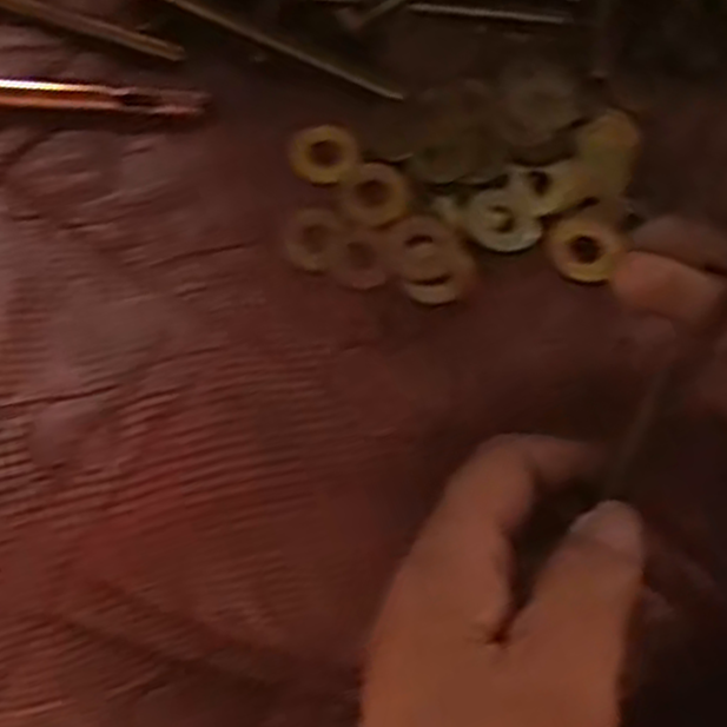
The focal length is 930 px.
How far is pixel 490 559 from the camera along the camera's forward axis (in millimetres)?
220

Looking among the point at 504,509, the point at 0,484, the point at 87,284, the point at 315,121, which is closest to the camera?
the point at 504,509

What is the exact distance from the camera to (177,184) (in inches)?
12.47

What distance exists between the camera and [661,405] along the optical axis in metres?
0.243

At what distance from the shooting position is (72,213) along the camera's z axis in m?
0.312

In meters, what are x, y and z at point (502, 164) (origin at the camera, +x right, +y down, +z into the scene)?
(0.048, -0.068, 0.319)

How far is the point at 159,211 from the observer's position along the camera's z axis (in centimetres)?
31.3

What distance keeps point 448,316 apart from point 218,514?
0.308 ft

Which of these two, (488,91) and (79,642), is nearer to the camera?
(79,642)

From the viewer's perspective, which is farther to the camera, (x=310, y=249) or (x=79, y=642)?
(x=310, y=249)

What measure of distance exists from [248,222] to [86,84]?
0.271 feet

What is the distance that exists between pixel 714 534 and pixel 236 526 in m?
0.152

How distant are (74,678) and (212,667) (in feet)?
0.135

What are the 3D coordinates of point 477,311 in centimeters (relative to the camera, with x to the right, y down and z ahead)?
(3.6, -1.7, 29.7)

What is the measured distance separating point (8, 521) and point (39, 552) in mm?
13

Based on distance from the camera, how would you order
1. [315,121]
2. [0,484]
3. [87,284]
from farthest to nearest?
[315,121], [87,284], [0,484]

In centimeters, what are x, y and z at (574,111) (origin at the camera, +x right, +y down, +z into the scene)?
(7.3, -8.8, 32.4)

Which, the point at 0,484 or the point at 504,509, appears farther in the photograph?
the point at 0,484

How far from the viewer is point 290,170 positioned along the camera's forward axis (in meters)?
0.320

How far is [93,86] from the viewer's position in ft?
1.092

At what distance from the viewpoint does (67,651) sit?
0.280 metres

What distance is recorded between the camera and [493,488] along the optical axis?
0.231 metres

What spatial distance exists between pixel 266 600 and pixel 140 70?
0.632 ft
